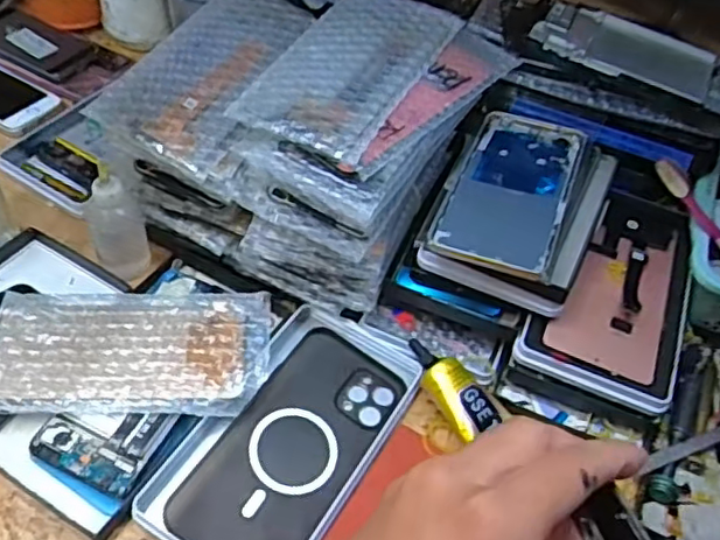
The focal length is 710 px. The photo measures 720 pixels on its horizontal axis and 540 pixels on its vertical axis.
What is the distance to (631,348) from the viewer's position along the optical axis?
1.481ft

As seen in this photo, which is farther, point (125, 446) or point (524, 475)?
point (125, 446)

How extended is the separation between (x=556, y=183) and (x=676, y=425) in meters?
0.175

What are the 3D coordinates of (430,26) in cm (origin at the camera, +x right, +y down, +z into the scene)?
(4.7, -16.4, 47.6)

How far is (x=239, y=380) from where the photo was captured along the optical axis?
1.460 ft

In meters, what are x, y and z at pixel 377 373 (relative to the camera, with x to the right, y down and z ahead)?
(0.012, 0.070, 0.477)

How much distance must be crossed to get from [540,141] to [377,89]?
0.478 ft

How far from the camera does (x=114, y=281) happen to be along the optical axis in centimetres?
52.0

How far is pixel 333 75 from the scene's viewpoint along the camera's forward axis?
438mm

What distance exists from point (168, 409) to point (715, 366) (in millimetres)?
369

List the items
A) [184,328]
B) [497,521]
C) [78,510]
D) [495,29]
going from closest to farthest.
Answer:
[497,521] < [78,510] < [184,328] < [495,29]

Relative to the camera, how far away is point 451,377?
45.1 cm

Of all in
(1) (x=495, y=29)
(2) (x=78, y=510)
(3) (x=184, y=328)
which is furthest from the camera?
(1) (x=495, y=29)

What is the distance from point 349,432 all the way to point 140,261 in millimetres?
200

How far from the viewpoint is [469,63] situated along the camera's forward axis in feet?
1.559

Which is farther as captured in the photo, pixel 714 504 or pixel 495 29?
pixel 495 29

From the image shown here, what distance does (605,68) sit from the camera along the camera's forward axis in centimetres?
48.1

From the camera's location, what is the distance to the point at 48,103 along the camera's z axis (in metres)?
0.616

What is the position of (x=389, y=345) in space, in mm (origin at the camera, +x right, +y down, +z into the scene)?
(20, 52, 483)

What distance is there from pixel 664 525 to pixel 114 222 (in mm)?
396

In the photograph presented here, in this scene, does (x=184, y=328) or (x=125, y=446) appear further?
(x=184, y=328)

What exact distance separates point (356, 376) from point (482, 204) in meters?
0.141

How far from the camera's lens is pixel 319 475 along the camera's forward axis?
0.431 m
